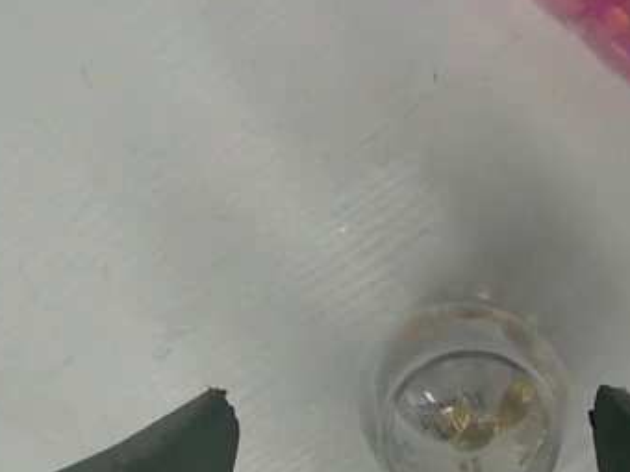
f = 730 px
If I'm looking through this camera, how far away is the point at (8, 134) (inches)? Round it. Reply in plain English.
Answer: The distance between the lens and the point at (8, 134) is 10 inches.
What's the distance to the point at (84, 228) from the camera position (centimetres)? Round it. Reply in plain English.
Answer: The camera is separated from the point at (84, 228) by 24 centimetres.
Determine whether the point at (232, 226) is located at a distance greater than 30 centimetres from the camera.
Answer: No
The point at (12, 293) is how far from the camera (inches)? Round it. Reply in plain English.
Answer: The point at (12, 293) sits 10 inches from the camera.
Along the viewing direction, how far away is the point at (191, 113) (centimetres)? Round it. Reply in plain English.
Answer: The distance from the camera to the point at (191, 113) is 24 centimetres.
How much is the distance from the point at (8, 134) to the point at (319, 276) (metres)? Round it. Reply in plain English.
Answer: The distance of the point at (8, 134) from the point at (319, 276) is about 0.11 metres.
